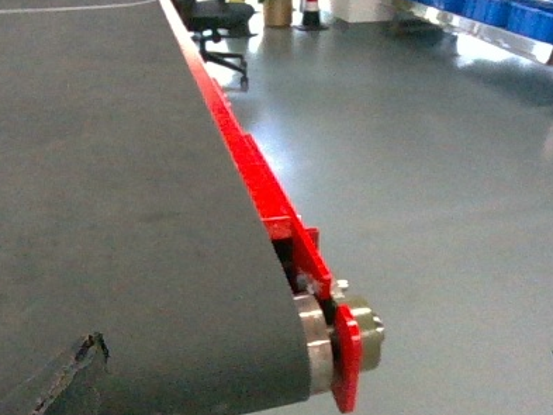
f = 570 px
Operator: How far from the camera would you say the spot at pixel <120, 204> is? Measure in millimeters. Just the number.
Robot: 598
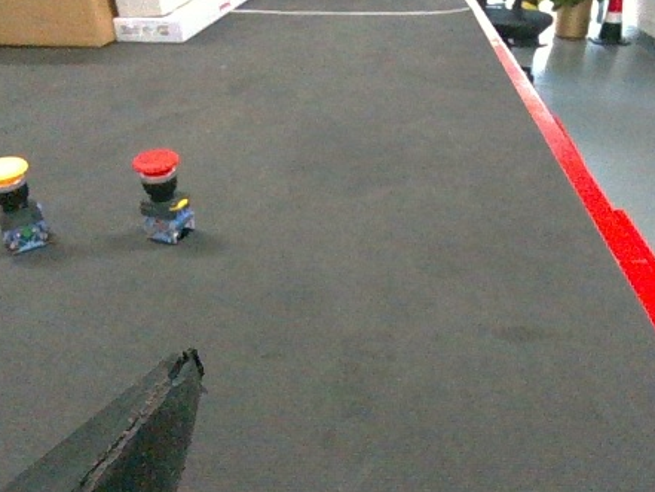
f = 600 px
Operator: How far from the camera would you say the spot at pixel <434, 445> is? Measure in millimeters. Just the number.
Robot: 351
